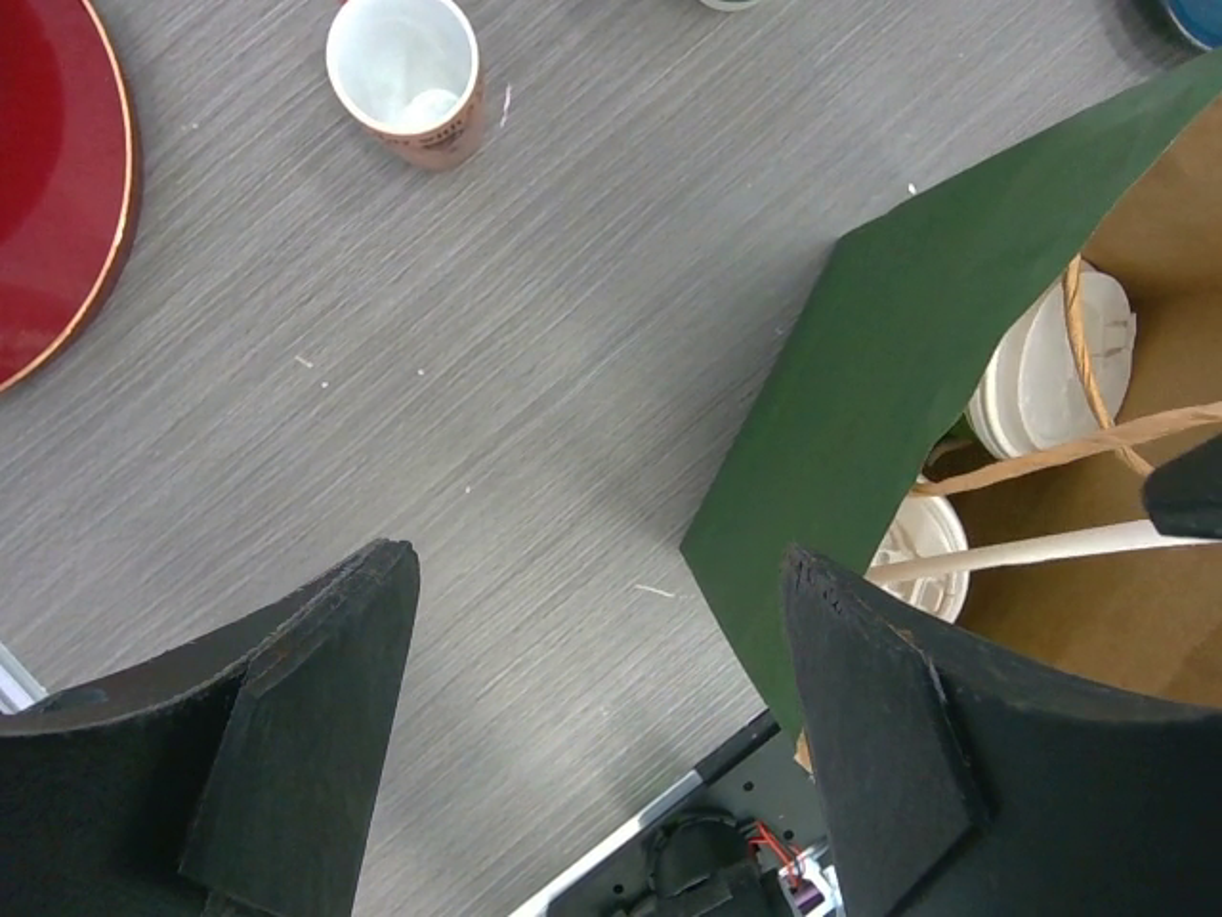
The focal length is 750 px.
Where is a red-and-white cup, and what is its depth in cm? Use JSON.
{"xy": [405, 67], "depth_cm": 39.1}
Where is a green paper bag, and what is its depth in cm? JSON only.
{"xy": [923, 287], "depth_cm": 23.7}
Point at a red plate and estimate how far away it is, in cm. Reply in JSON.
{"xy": [69, 170], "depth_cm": 41.4}
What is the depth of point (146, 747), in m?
0.062
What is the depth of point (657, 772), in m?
0.455
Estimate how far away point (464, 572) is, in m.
0.442
